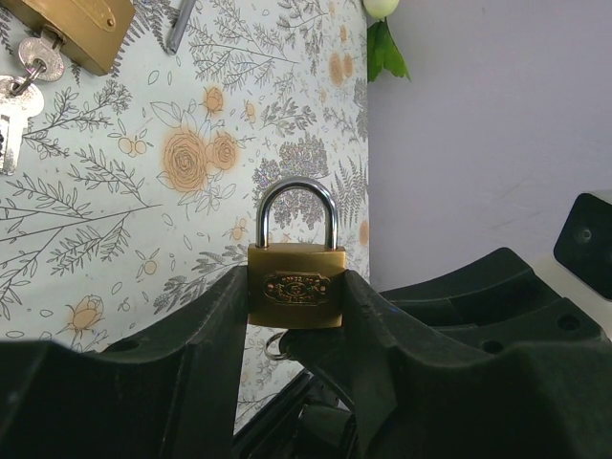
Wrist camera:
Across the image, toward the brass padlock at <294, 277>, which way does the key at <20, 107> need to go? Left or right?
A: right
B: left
A: right
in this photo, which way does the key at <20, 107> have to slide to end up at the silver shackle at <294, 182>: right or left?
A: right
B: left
A: right
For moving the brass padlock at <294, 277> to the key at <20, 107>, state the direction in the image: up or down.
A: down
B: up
B: up
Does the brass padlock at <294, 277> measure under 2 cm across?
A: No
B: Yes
A: No
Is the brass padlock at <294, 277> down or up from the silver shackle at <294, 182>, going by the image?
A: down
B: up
A: down
